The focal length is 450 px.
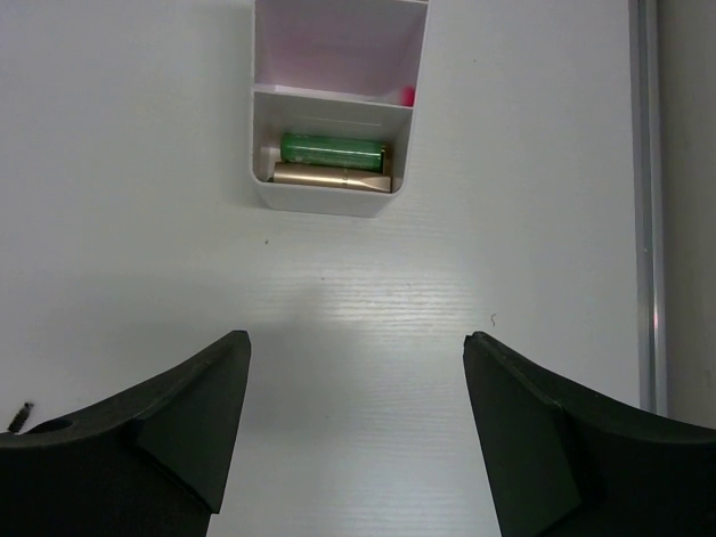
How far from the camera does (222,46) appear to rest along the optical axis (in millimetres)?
344

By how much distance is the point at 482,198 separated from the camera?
0.357 m

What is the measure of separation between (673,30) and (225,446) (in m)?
0.507

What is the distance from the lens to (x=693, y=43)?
385 millimetres

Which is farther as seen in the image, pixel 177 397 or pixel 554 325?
pixel 554 325

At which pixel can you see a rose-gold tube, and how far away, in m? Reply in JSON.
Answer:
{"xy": [331, 176], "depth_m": 0.304}

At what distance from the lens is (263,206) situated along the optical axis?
1.104ft

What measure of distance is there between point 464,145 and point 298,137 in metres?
0.138

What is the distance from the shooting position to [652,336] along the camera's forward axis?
0.377 metres

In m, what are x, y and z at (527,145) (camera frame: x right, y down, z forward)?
(0.139, -0.101, 0.365)

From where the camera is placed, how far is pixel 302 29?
0.272 m

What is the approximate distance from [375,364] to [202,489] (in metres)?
0.237

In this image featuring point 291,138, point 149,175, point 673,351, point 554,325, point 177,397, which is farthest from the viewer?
point 673,351

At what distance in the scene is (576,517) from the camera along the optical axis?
0.072m

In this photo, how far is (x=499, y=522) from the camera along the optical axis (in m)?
0.112

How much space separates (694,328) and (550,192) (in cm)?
17.1

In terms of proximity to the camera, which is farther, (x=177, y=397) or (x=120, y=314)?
(x=120, y=314)

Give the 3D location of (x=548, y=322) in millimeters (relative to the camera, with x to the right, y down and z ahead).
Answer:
(152, 43, 354)

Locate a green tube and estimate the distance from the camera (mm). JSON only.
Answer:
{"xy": [333, 149], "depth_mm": 304}
